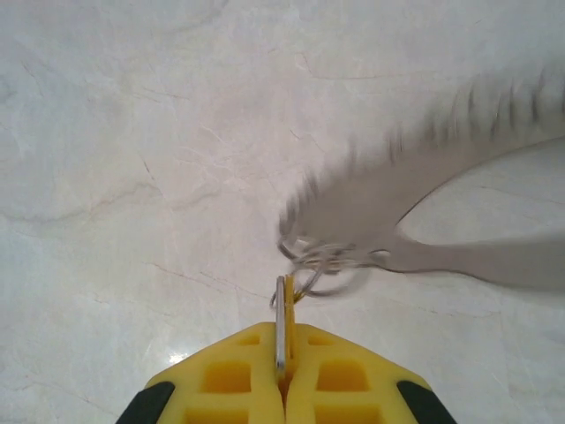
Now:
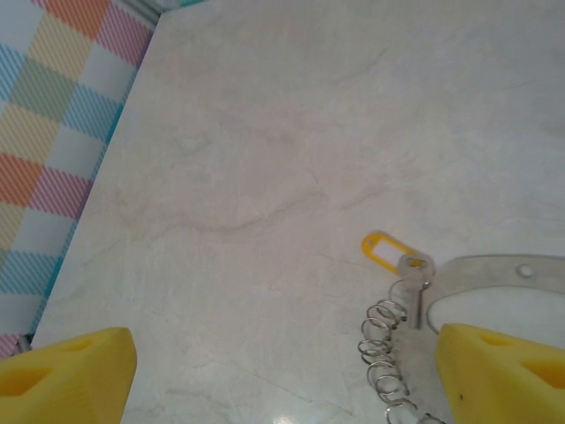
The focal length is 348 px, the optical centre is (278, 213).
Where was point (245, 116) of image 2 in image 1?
[58, 62]
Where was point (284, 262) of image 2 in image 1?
[112, 269]
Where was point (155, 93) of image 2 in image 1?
out of view
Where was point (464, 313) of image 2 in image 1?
hidden
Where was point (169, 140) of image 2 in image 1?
out of view
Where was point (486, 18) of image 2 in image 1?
out of view
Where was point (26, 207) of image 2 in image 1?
out of view
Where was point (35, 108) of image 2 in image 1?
out of view
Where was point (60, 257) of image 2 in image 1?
out of view
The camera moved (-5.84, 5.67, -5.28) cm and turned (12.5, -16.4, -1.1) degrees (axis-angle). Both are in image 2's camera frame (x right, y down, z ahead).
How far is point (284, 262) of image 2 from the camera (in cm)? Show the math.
Same point in image 1: (112, 269)
Lens distortion: small
Corrected for the turn = (112, 269) rotated by (-12.5, 16.4, 1.1) degrees = (215, 340)
Shift in y = 340 − 262 = 78 px
Pixels from centre = 340 − 213 = 127 px
Depth = (focal length × move down − pixels from centre × move ahead) / shift = (348 × 5.67 − 127 × (-5.28)) / 78 = (1973.16 − (-670.56)) / 78 = 2643.72 / 78 = 33.9 cm
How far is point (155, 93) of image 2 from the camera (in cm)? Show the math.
Same point in image 1: out of view, so can't triangulate
Depth ≈ 61.0 cm
